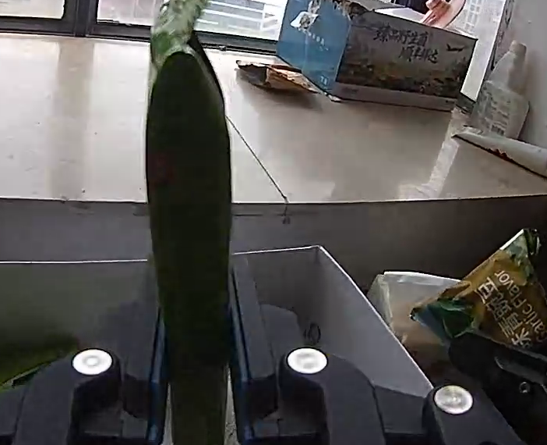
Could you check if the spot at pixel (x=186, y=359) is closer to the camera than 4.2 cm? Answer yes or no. No.
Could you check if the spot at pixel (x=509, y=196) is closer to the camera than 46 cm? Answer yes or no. No.
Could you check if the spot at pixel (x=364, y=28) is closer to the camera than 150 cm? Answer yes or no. Yes.
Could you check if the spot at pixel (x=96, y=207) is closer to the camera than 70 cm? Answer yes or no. Yes.
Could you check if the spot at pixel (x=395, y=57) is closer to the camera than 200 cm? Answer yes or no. Yes.
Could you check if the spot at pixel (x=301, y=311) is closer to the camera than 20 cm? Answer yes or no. No.
